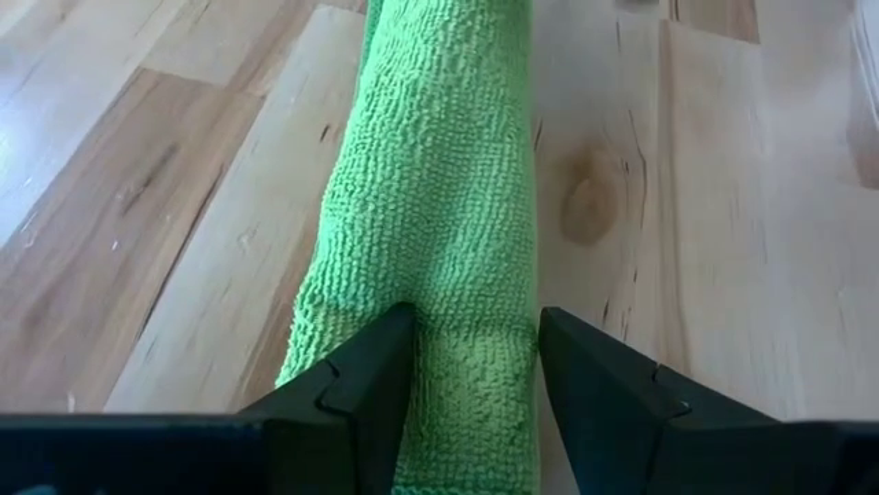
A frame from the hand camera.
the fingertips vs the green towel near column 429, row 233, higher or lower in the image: lower
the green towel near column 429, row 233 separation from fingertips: 0.03 metres
